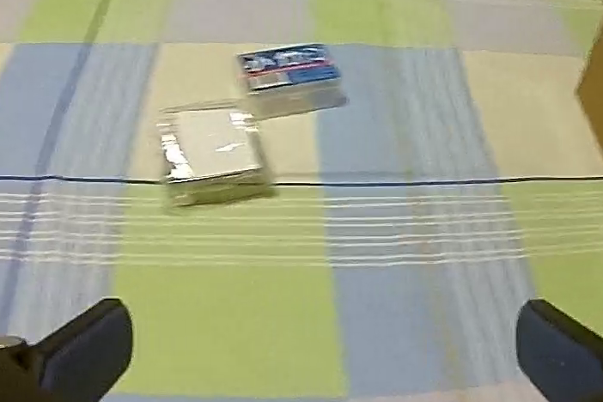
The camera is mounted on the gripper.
After a quarter turn clockwise of the image, which of the blue-topped pack located at (291, 82) or the silvery wrapped pack located at (214, 157) lies closer to the right edge?
The blue-topped pack.
Sorting the blue-topped pack located at (291, 82) and the silvery wrapped pack located at (214, 157) by pixel row counted from the top, smallest first, which ends up first in the list: the silvery wrapped pack located at (214, 157) or the blue-topped pack located at (291, 82)?
The blue-topped pack.
